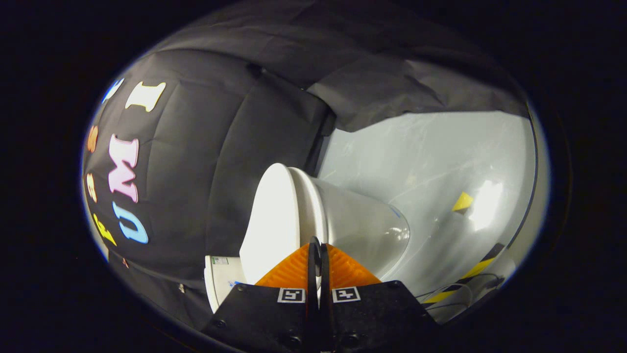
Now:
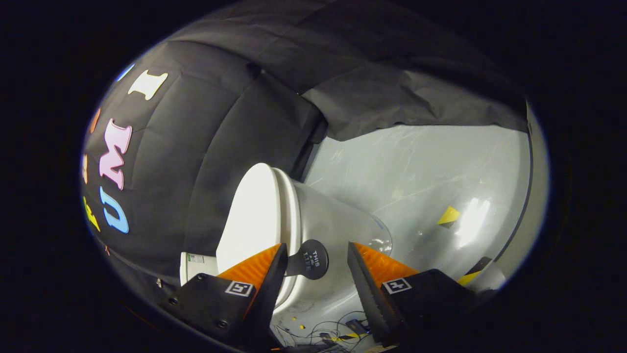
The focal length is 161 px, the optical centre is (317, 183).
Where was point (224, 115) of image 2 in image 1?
[231, 118]
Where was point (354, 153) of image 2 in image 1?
[366, 144]
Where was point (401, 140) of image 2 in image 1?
[411, 128]
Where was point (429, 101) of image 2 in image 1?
[433, 89]
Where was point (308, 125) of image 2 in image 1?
[317, 118]
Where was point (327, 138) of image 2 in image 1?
[337, 130]
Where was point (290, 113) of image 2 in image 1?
[297, 110]
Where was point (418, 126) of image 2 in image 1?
[426, 114]
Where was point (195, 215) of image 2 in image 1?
[214, 218]
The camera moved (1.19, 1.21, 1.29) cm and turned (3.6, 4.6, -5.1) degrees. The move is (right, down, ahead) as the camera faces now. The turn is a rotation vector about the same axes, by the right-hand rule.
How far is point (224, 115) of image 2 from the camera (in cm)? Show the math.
In image 1: (231, 118)
Lens distortion: too large to triangulate
Depth ≈ 52.7 cm
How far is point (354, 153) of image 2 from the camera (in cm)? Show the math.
In image 1: (366, 144)
Lens distortion: too large to triangulate
Depth ≈ 66.7 cm
